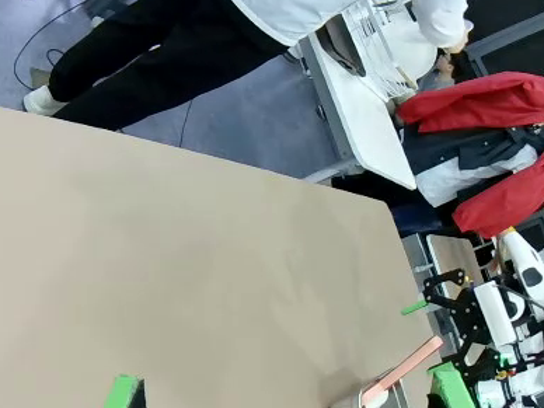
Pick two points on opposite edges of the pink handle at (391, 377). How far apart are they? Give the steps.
Real size ≈ 13.8 cm
Opposite edges: (362, 401), (440, 338)
Size in pixels = √((440 − 362)² + (401 − 338)²) = 100 px
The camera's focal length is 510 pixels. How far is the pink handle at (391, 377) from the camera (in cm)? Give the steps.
Distance = focal length × real size ÷ size in pixels = 510 × 13.8 ÷ 100 = 70.4 cm
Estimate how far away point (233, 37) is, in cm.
103.3
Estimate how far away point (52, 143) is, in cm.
42.9
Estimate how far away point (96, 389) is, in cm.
37.9
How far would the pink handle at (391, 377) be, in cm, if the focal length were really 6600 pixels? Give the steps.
Distance = focal length × real size ÷ size in pixels = 6600 × 13.8 ÷ 100 = 910.8 cm
